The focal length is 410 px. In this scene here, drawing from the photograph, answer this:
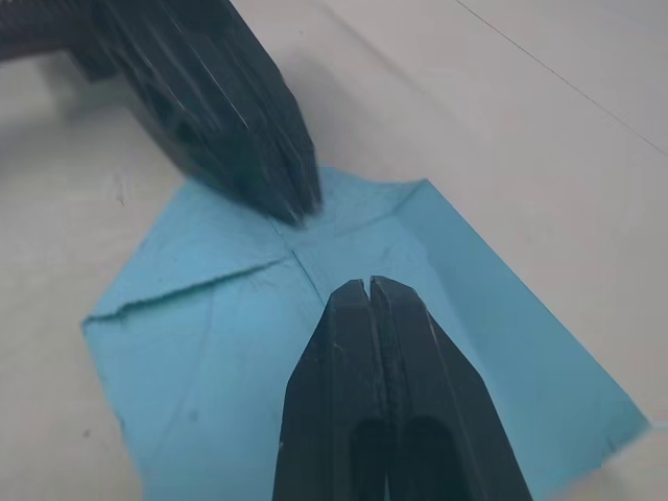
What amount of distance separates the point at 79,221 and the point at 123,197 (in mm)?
13

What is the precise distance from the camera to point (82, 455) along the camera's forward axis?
0.255 ft

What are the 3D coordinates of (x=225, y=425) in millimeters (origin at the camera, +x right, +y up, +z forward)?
(-22, -36, 83)

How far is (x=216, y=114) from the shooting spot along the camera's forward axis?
11.9cm

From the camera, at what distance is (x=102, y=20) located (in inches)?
4.21

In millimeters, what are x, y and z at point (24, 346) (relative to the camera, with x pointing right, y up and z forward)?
(-67, -21, 87)

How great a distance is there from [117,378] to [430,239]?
9.0cm

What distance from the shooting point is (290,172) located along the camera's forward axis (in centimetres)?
11.4

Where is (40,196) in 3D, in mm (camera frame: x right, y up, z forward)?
(-81, 14, 111)

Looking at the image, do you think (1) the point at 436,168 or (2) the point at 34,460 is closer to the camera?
(2) the point at 34,460

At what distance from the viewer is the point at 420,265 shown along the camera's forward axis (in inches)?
4.66

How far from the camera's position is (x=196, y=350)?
92mm

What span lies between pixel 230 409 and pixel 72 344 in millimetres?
38

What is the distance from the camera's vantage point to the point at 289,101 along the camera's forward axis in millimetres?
116

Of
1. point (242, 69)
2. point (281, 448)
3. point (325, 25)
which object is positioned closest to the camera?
point (281, 448)

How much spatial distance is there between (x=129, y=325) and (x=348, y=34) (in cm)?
15.4

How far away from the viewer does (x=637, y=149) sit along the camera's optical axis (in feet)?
0.623

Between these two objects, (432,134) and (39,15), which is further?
(432,134)

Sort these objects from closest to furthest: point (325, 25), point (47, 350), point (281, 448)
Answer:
point (281, 448)
point (47, 350)
point (325, 25)

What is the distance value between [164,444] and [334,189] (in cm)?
8.1

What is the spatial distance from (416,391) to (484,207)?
3.66 inches

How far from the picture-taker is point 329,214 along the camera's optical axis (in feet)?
0.398
